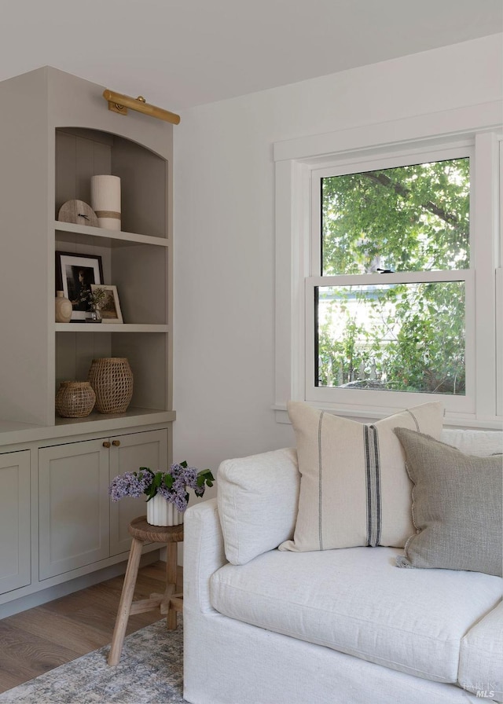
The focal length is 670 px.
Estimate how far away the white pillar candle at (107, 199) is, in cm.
348.4
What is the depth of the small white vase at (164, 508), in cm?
262.1
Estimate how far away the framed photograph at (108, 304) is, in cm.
369.5
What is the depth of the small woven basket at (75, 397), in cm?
331.8
